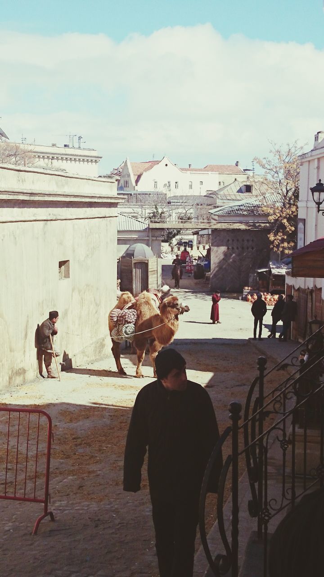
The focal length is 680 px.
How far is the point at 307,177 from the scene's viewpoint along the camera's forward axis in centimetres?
2455

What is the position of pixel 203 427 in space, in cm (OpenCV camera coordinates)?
(28, 92, 452)

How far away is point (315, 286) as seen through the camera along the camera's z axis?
19828 millimetres

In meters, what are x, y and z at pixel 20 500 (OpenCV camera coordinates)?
(-1.38, 2.07, 6.66)

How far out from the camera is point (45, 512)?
6238 mm

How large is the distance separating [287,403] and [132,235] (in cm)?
3093

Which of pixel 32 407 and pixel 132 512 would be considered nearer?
pixel 132 512

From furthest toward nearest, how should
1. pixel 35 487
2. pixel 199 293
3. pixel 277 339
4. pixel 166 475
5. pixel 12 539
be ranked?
pixel 199 293 → pixel 277 339 → pixel 35 487 → pixel 12 539 → pixel 166 475

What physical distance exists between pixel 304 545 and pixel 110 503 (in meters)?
3.79

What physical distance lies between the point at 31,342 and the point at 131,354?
5943mm

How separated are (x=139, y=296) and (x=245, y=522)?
10345 mm

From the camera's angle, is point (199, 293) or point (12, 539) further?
point (199, 293)

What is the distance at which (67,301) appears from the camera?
1644cm

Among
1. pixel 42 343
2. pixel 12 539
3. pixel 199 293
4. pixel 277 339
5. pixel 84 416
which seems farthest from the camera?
pixel 199 293

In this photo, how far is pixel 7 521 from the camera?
6297mm

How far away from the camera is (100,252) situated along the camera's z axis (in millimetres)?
19266

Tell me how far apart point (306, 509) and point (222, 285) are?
35.9m

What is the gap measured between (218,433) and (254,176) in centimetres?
5427

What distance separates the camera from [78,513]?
6.44m

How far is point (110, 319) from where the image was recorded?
15.9 meters

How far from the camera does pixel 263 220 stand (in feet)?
130

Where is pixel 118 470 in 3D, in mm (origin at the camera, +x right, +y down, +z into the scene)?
(-512, 2144, 8039)

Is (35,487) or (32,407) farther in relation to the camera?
(32,407)
